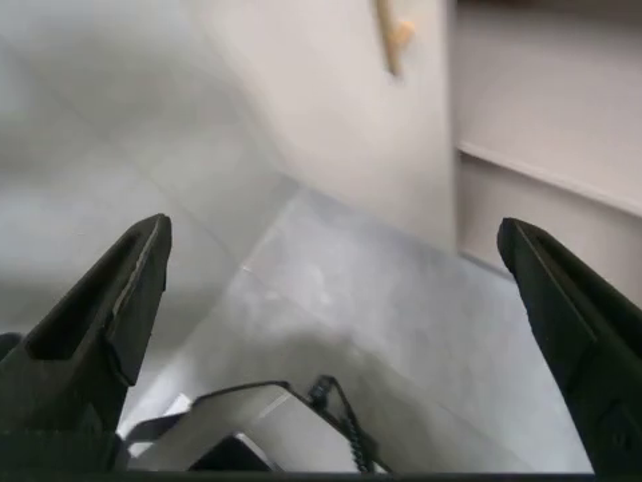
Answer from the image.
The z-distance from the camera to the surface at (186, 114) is 69.3 cm.
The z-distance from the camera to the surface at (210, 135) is 74.4 cm.
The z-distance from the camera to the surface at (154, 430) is 84.5 cm.
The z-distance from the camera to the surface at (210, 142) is 75.2 cm.
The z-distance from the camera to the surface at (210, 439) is 79.6 cm.
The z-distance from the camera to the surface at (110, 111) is 60.0 cm.
